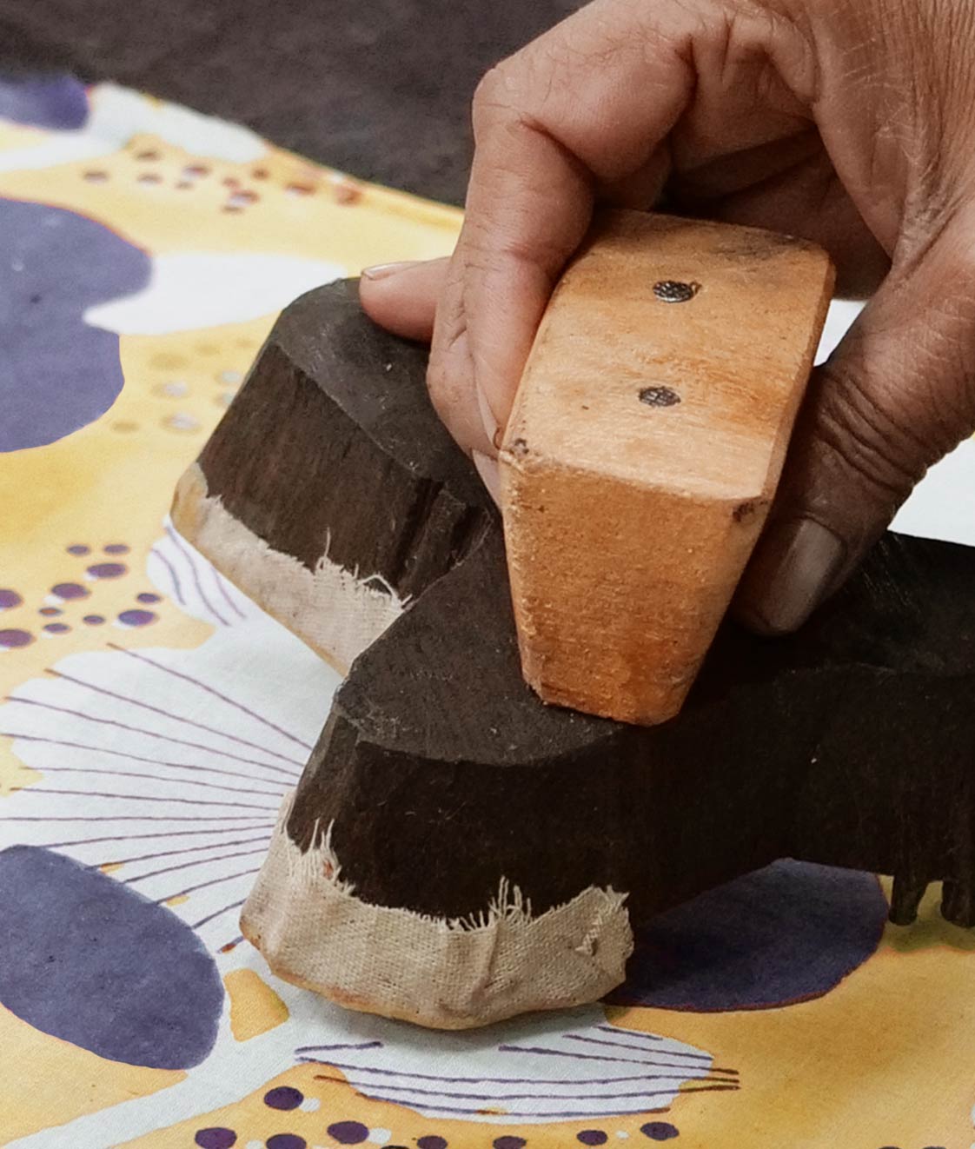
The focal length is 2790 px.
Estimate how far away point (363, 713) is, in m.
0.468
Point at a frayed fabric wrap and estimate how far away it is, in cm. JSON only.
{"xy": [431, 946], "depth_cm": 47.1}
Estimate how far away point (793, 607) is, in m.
0.481
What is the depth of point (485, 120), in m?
0.518
